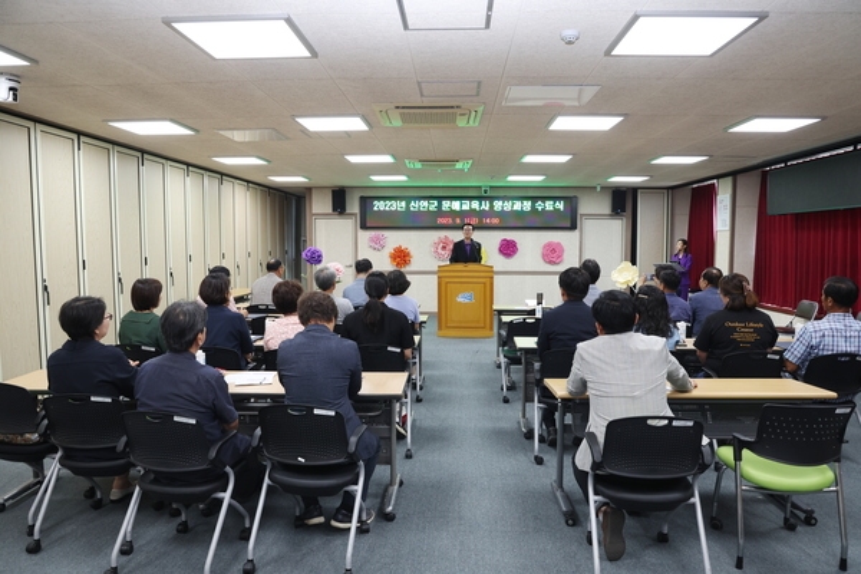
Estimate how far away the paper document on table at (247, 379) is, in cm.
318.9
